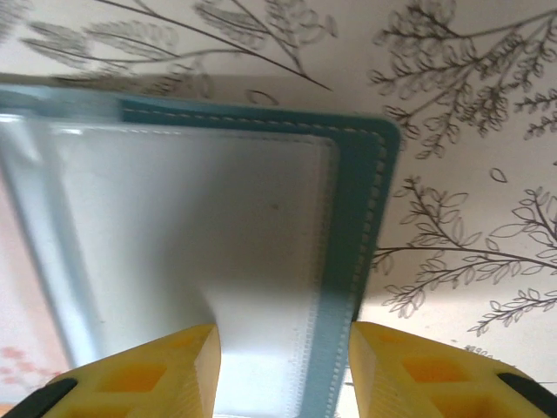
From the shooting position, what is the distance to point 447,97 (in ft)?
0.245

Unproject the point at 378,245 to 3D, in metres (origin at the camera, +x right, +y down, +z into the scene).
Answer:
(0.027, 0.010, 0.093)

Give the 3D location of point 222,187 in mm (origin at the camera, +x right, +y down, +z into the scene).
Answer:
(-14, -5, 80)

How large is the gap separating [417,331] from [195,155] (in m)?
0.089

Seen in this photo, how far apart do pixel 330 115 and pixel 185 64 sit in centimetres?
3.2

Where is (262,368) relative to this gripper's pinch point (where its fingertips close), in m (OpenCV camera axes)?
(-0.007, 0.016, 0.015)

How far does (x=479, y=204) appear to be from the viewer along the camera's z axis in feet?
0.288

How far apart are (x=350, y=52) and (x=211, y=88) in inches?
1.20

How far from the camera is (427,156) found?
0.267ft

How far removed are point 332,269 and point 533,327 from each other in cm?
7.5

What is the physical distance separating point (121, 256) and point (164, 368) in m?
0.032

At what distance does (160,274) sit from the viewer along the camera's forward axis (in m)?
0.090

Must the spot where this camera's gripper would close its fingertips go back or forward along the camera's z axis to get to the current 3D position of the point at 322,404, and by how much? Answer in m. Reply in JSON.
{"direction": "forward", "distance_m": 0.024}

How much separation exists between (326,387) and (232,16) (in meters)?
0.111

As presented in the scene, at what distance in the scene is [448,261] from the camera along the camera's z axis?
9.6cm

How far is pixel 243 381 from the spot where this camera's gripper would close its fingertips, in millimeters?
31

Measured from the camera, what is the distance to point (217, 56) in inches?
2.78

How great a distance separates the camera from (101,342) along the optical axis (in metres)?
0.100

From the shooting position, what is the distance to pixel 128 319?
0.317 ft

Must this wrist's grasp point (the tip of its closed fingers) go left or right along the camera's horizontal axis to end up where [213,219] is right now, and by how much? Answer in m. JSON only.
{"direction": "left", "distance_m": 0.018}

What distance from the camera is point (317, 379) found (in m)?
0.111

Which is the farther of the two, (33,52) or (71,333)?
(71,333)

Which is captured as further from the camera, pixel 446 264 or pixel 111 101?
pixel 446 264

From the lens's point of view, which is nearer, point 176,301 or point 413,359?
point 413,359

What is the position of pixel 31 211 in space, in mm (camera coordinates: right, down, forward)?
(-60, 1, 81)
